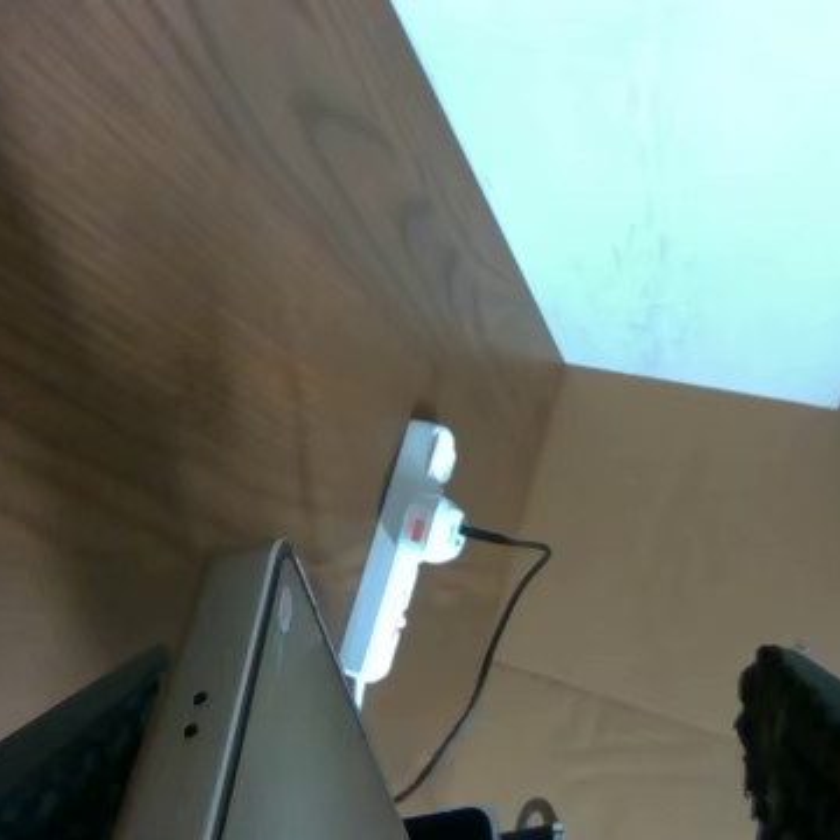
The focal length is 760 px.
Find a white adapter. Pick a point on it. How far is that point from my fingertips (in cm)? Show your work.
Where the fingertips would meet: at (471, 689), depth ≈ 9.5 cm
White adapter: at (418, 537), depth ≈ 58.3 cm
Forward = object depth − fingertip depth = 58.3 − 9.5 = 48.8 cm
Right of the fingertips ≈ -4.6 cm
Down from the fingertips ≈ 5.6 cm
Total distance = √(forward² + right² + down²) = √(48.8² + (-4.6)² + 5.6²) = 49.3 cm
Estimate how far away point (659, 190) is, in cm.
60.2
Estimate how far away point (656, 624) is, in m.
0.918
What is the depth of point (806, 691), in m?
0.081
